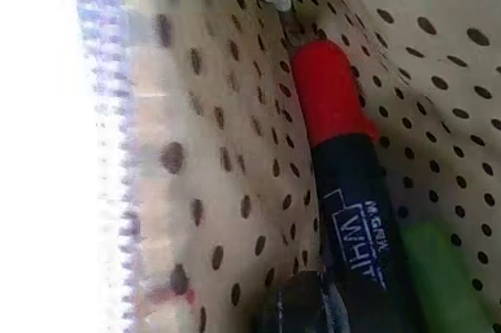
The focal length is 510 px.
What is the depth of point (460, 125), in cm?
10.3
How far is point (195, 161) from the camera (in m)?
0.065
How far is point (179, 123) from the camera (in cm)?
6.2
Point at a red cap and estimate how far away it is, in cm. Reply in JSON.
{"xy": [326, 86], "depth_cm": 11.9}
